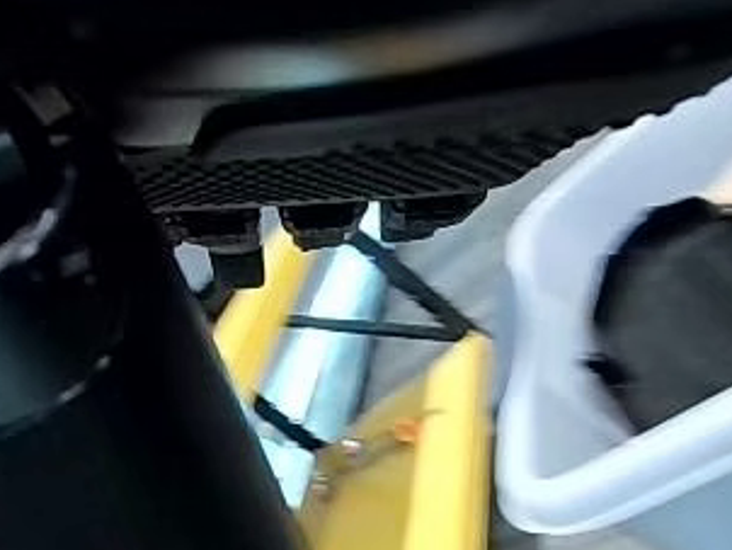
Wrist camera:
The spot at pixel (95, 524) is at a depth of 5.8 cm.
Comparing the spot at pixel (510, 437) with the spot at pixel (648, 216), the object at greater depth is the spot at pixel (648, 216).
The distance from the spot at pixel (107, 505) to the spot at pixel (64, 393) is 1.1 cm.
The spot at pixel (54, 524) appears at a camera distance of 5.7 cm.
The spot at pixel (277, 497) appears at a camera distance of 7.1 cm.
The estimated depth of the spot at pixel (107, 505) from the camera is 5.8 cm.
From where the picture was taken, the spot at pixel (64, 393) is about 5.6 cm away.
